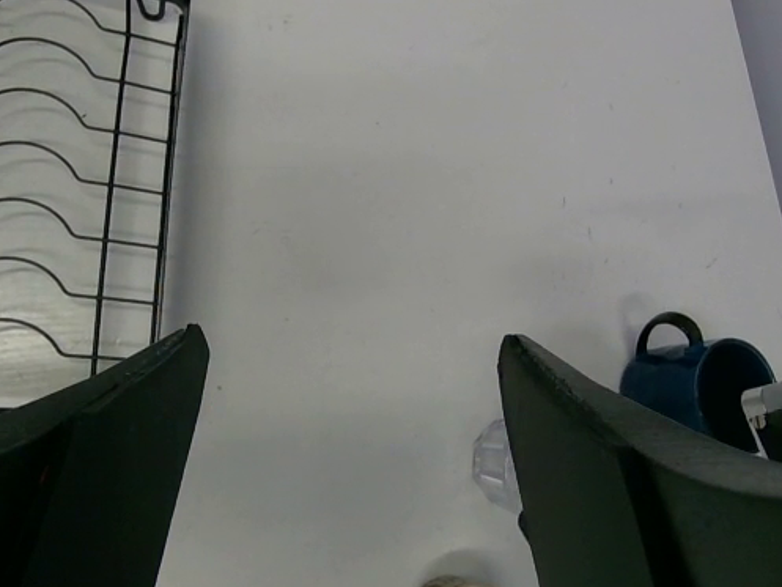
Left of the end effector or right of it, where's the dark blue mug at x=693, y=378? right
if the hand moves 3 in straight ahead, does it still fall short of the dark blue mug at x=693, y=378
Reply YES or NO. YES
